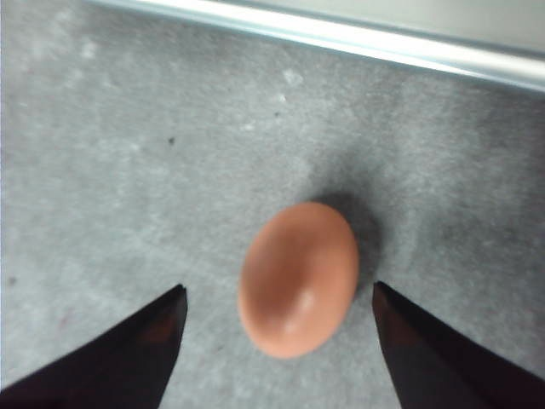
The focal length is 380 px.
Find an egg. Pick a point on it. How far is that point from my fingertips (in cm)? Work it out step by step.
Where the fingertips would meet: at (282, 295), depth: about 12.3 cm
Egg: at (298, 281), depth: about 13.3 cm
Forward = object depth - fingertip depth = 13.3 - 12.3 = 1.0 cm
Right of the fingertips: about 0.6 cm
Down from the fingertips: about -0.2 cm
Straight-line distance = sqrt(forward^2 + right^2 + down^2) = sqrt(1.0^2 + 0.6^2 + (-0.2)^2) = 1.2 cm
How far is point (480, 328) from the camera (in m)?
0.145
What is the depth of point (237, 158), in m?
0.184
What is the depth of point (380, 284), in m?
0.119
